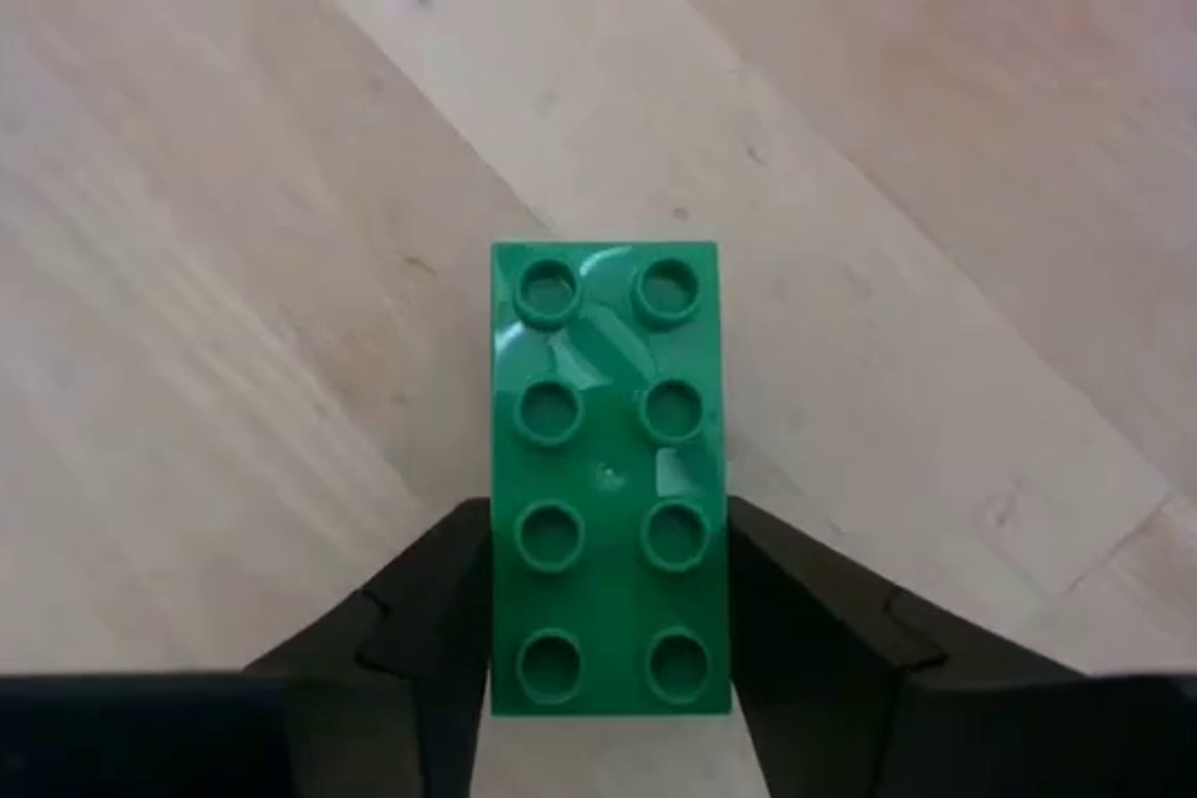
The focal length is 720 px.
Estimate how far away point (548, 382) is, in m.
0.092
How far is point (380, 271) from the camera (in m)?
0.124
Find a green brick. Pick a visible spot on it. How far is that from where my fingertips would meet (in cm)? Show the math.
Where the fingertips would meet: pixel (596, 525), depth: about 10.9 cm
Green brick: pixel (606, 329), depth: about 9.5 cm
Forward = object depth - fingertip depth = 9.5 - 10.9 = -1.4 cm
Right of the fingertips: about 0.0 cm
Down from the fingertips: about -2.8 cm
Total distance = sqrt(forward^2 + right^2 + down^2) = sqrt((-1.4)^2 + 0.0^2 + (-2.8)^2) = 3.1 cm
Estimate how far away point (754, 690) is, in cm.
8.6
